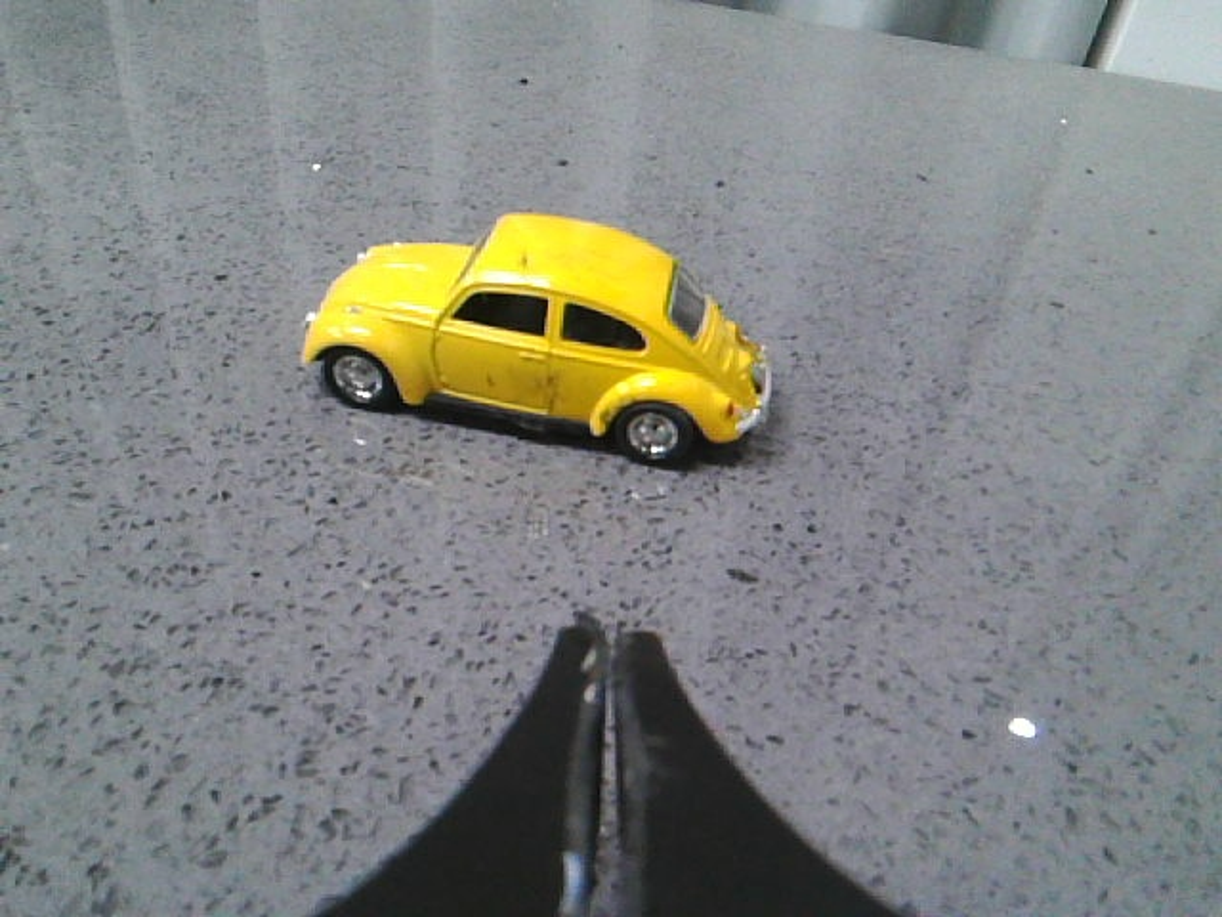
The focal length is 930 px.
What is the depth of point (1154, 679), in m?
0.180
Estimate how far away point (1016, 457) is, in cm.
23.4
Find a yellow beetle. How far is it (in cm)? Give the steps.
Pixel: (562, 319)
Endpoints: (333, 286), (768, 372)
Size in the image = sqrt((768 - 333)^2 + (372 - 286)^2) = 443 px
Physical size: about 10.4 cm
Depth = focal length * physical size / size in the image = 930 * 10.4 / 443 = 21.8 cm
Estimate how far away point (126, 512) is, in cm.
18.3
